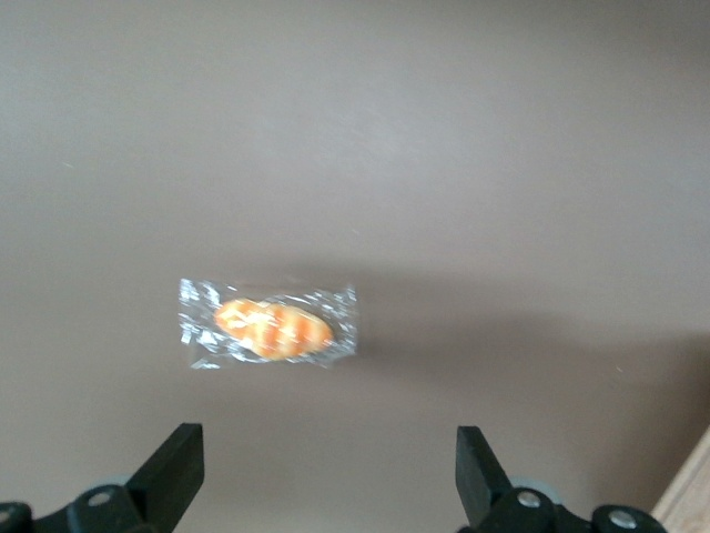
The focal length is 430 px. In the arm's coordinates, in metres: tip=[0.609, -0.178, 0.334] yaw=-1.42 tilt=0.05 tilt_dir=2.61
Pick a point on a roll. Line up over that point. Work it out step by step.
Roll: at (272, 328)
Going straight down, the gripper lands at: (354, 258)
Error right in the image ~ -0.091 m
Error up in the image ~ -0.071 m
Image right, in the arm's axes = (cos(yaw), sin(yaw)) = (cos(-1.42), sin(-1.42)) = (0.150, -0.989)
Image up, in the arm's axes = (-sin(yaw), cos(yaw)) = (0.989, 0.150)
Move = error right * image right + error up * image up = -0.091 * (0.150, -0.989) + (-0.071) * (0.989, 0.150) = (-0.084, 0.079) m
New position = tip + move = (0.609, -0.178) + (-0.084, 0.079) = (0.525, -0.099) m
Distance to move = sqrt((-0.084)**2 + 0.079**2) = 0.115 m
Lined up before the move (within 0.02 m)? 0.115 >= 0.02, so no
